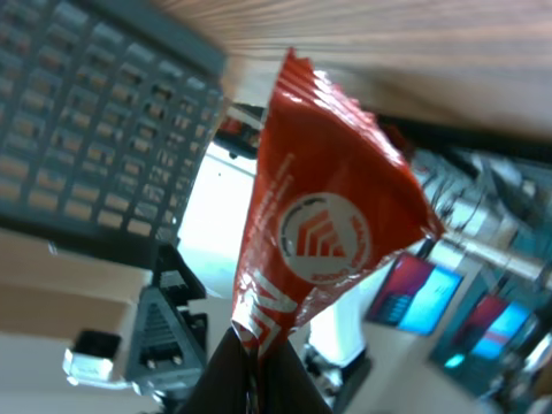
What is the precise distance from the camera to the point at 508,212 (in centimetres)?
32.5

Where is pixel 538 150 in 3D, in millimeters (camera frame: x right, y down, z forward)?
(181, -39, 264)

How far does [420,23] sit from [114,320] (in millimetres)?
1044

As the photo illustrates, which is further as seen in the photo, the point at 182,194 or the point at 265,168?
the point at 182,194

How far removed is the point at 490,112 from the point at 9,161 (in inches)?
16.30

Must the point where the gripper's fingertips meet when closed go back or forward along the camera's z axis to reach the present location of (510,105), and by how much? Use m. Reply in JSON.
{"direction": "forward", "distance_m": 0.138}

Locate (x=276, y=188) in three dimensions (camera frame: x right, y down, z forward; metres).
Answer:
(0.000, -0.004, 0.077)

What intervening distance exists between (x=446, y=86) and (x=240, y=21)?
0.563ft

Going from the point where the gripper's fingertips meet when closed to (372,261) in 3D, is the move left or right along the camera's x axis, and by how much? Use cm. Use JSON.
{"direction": "right", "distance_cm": 2.5}

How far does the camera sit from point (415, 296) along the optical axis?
161.4 centimetres

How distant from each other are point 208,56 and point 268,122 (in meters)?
0.41

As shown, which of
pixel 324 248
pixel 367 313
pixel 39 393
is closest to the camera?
pixel 324 248

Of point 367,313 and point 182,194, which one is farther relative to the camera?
point 367,313

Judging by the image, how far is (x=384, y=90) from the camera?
313 mm

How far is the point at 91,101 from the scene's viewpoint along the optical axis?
0.38 metres

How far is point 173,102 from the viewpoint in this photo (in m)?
0.43

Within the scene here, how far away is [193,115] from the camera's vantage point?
0.45m

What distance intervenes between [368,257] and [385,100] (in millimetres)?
290

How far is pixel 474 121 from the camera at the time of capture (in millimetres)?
287

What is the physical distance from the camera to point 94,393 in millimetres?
2455

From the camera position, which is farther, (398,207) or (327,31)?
(327,31)

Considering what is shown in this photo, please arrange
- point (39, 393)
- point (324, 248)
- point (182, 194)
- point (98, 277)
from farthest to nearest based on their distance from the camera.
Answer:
point (39, 393)
point (98, 277)
point (182, 194)
point (324, 248)

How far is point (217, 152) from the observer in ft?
8.67

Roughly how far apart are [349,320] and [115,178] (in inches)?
13.30

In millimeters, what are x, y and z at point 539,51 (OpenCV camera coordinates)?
(115, -68, 168)

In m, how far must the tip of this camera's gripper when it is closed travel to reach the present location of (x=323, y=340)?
0.45

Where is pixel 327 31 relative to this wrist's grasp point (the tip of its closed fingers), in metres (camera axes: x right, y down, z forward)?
(0.039, -0.152, 0.155)
